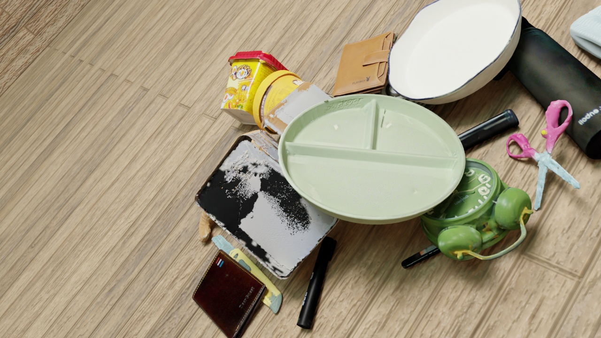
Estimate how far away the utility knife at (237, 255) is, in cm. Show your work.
Opposite edges: (217, 235), (280, 307)
True size parallel to the image plane ≈ 15.4 cm
Apparent size = √((280 - 217)² + (307 - 235)²) = 96 px
Focal length ≈ 430 px
Distance from the camera = focal length × true size / apparent size = 430 × 15.4 / 96 = 69.0 cm
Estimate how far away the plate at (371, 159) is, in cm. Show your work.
Opposite edges: (279, 161), (466, 161)
True size parallel to the image plane ≈ 23.7 cm
Apparent size = 466 - 279 = 187 px
Distance from the camera = focal length × true size / apparent size = 430 × 23.7 / 187 = 54.5 cm
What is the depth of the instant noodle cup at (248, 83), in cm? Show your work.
Opposite edges: (264, 52), (229, 114)
True size parallel to the image plane ≈ 14.6 cm
Apparent size = √((264 - 229)² + (114 - 52)²) = 71 px
Distance from the camera = focal length × true size / apparent size = 430 × 14.6 / 71 = 88.4 cm
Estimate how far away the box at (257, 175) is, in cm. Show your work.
Opposite edges: (329, 96), (216, 224)
True size parallel to the image plane ≈ 24.6 cm
Apparent size = √((329 - 216)² + (224 - 96)²) = 171 px
Distance from the camera = focal length × true size / apparent size = 430 × 24.6 / 171 = 61.9 cm
